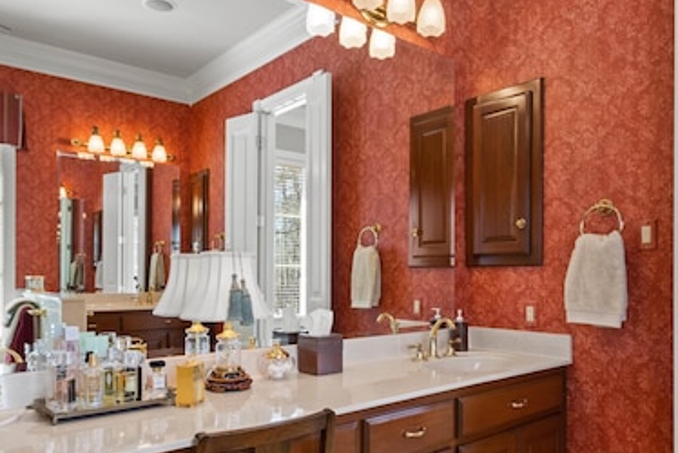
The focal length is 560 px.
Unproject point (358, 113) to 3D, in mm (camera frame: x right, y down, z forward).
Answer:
(94, -519, 2656)

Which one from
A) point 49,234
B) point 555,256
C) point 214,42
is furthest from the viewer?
point 555,256

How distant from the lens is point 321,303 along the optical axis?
8.08 feet

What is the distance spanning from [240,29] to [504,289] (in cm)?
170

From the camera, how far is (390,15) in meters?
2.58

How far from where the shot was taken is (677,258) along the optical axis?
2.07m

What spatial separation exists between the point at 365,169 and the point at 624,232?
117 centimetres

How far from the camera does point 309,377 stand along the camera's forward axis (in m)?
2.16

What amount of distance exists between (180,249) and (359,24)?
1.28 metres

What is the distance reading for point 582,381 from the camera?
2.44m

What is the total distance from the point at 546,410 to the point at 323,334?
3.40ft

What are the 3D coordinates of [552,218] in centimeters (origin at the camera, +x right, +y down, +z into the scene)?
(100, -4, 261)

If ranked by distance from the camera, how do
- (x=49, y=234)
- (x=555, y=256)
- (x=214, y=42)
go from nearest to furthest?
(x=49, y=234) < (x=214, y=42) < (x=555, y=256)

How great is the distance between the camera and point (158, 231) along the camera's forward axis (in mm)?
2059

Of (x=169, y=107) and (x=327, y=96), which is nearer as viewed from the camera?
(x=169, y=107)

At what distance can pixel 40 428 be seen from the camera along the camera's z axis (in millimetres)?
1477

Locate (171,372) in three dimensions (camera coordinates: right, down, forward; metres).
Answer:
(-0.57, 0.50, 1.94)

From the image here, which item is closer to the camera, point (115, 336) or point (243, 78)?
point (115, 336)

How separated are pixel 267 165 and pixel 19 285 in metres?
0.98

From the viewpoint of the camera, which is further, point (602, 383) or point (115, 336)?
point (602, 383)

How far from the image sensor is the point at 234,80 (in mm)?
2216

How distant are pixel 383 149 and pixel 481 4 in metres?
0.99

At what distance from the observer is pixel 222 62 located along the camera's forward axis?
2.20 metres
